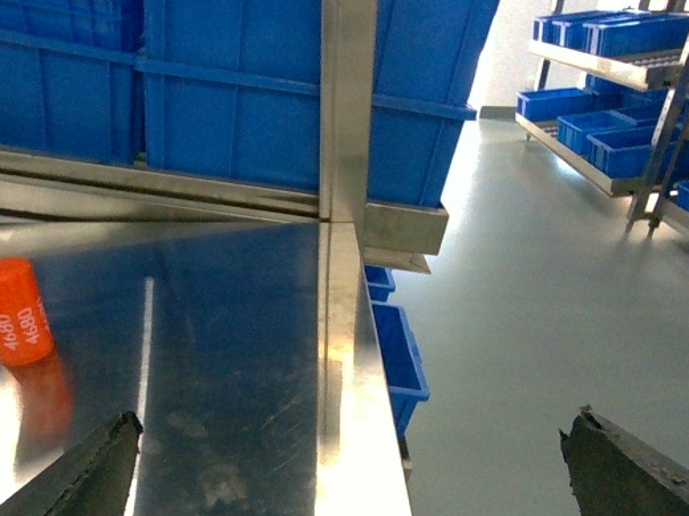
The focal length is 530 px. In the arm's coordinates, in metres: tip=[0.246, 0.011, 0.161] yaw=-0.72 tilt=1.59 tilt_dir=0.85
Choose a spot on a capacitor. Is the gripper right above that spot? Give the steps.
Capacitor: at (12, 313)
Going straight down, the gripper lands: below the image
Offset right in the image ~ -0.248 m
Offset up in the image ~ 0.300 m
Image right, in the arm's axes = (cos(yaw), sin(yaw)) = (cos(-0.72), sin(-0.72)) = (0.752, -0.659)
Image up, in the arm's axes = (-sin(yaw), cos(yaw)) = (0.659, 0.752)
Move = offset right * image right + offset up * image up = -0.248 * (0.752, -0.659) + 0.300 * (0.659, 0.752) = (0.011, 0.389) m
New position = tip + move = (0.246, 0.011) + (0.011, 0.389) = (0.257, 0.400) m
Length of the move = sqrt(0.011**2 + 0.389**2) = 0.389 m
Lined up (within 0.02 m)? 0.389 >= 0.02, so no
